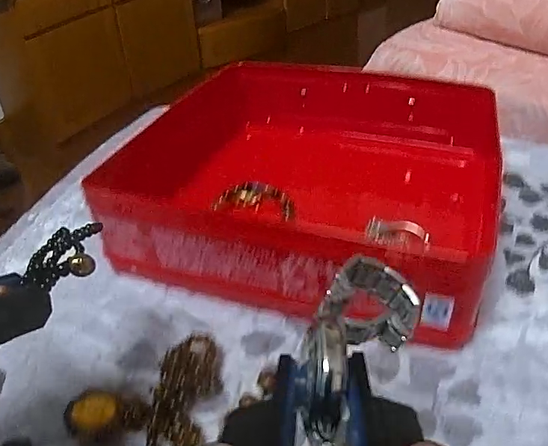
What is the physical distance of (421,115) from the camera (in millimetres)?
390

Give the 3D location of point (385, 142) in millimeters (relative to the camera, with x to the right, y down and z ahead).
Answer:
(102, -75, 413)

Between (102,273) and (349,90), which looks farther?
(349,90)

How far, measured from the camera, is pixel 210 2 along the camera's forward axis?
190.3 cm

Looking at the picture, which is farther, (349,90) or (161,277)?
(349,90)

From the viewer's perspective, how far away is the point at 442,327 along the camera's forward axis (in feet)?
0.723

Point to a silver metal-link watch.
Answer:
(371, 302)

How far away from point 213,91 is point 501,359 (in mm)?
324

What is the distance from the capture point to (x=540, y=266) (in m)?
0.271

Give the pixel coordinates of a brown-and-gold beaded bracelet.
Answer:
(255, 203)

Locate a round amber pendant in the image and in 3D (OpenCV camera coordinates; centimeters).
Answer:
(94, 414), at (-9.6, 9.7, 21.1)

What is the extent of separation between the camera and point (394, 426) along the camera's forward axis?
7.9cm

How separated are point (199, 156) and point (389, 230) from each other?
0.612 feet

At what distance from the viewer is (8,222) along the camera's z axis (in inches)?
53.23

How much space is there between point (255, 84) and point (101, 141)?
4.343ft

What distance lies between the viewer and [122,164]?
314 millimetres

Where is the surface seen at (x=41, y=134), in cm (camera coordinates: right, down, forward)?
(-87.7, -34.2, 154.7)

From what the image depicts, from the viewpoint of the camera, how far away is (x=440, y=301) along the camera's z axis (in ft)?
0.695

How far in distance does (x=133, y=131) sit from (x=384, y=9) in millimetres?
2981

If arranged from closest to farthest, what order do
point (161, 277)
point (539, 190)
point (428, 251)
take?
point (428, 251) → point (161, 277) → point (539, 190)

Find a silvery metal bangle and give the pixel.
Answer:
(397, 231)
